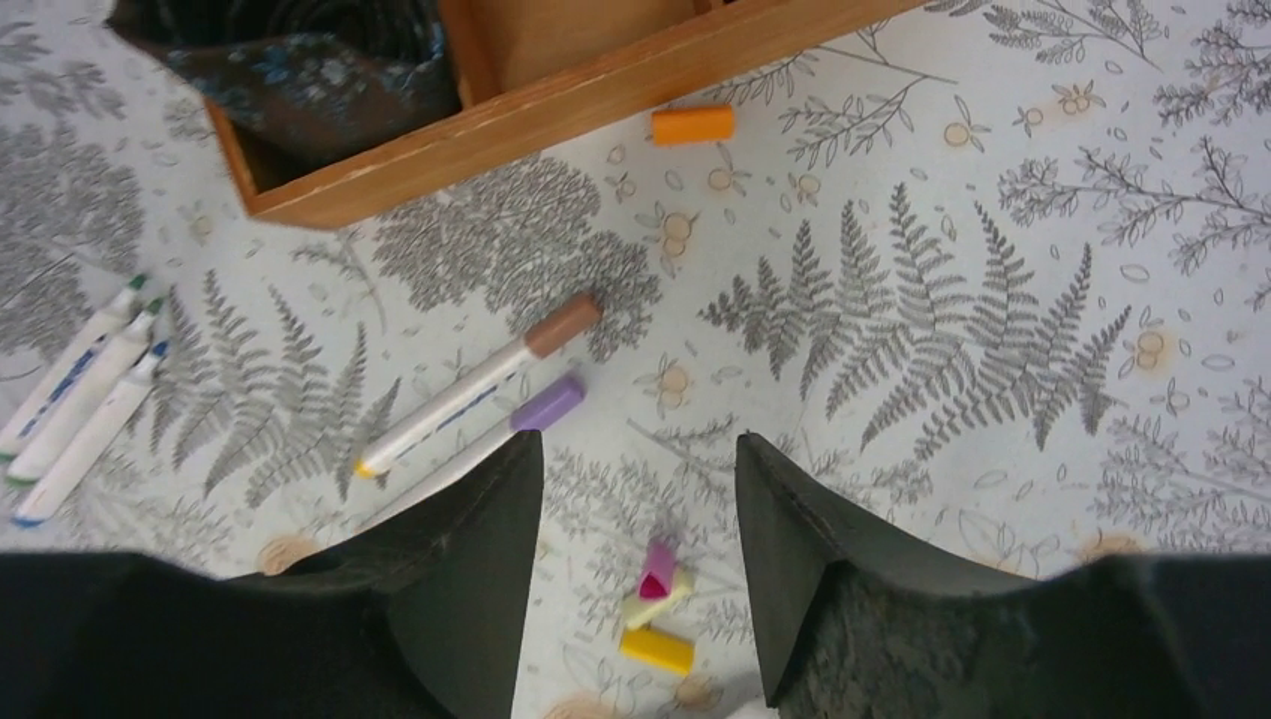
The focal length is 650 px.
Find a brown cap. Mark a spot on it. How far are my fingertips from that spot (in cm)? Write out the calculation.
Where the fingertips would meet: pixel (637, 443), depth ≈ 14.9 cm
Brown cap: pixel (576, 315), depth ≈ 25.3 cm
Forward = object depth − fingertip depth = 25.3 − 14.9 = 10.4 cm
Right of the fingertips ≈ -2.4 cm
Down from the fingertips ≈ -3.7 cm
Total distance = √(forward² + right² + down²) = √(10.4² + (-2.4)² + (-3.7)²) = 11.3 cm
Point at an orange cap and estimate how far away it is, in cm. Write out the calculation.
Pixel: (703, 123)
Edge pixels: (652, 128), (733, 122)
Apparent size = √((733 − 652)² + (128 − 122)²) = 81 px
Physical size ≈ 3.0 cm
Depth = focal length × physical size ÷ apparent size = 650 × 3.0 ÷ 81 = 24.1 cm
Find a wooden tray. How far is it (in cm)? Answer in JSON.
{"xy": [540, 98], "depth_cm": 20.8}
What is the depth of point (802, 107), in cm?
24.4
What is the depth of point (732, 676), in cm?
27.1
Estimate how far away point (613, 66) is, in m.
0.205
